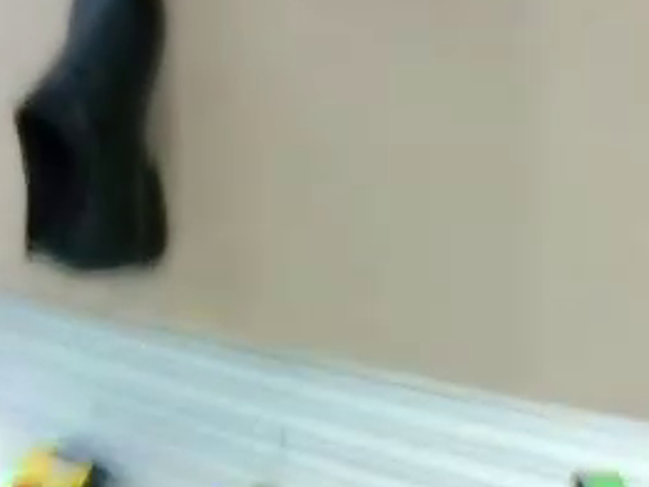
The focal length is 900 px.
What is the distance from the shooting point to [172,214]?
2.080 feet

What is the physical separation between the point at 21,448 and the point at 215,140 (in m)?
0.526

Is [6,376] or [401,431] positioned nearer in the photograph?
[401,431]

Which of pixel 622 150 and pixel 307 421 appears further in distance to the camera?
pixel 307 421

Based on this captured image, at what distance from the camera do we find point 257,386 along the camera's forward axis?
2.520ft

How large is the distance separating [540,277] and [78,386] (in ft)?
1.872

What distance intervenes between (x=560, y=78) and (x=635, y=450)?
27.0 cm

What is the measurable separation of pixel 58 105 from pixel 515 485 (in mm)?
418

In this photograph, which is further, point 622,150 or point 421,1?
point 421,1

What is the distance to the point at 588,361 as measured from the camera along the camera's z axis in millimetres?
471

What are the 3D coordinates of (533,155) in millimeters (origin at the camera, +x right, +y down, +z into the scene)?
(115, -48, 487)

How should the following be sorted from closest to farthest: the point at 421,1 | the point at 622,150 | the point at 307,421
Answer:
the point at 622,150, the point at 421,1, the point at 307,421

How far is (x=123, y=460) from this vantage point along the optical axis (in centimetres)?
86.7

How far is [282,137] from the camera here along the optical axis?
0.582 m

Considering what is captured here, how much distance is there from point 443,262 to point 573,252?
7.9 cm

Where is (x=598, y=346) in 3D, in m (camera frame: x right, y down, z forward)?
(0.146, 0.055, 0.467)

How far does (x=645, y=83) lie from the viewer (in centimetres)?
45.0

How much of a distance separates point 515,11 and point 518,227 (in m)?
0.122

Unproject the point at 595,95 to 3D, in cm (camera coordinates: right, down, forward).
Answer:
(14.5, -7.9, 46.6)

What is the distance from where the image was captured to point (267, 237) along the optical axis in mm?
589

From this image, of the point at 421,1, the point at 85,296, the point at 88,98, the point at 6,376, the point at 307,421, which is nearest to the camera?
the point at 421,1

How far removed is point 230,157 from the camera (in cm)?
60.5

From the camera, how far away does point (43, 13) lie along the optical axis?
717 mm
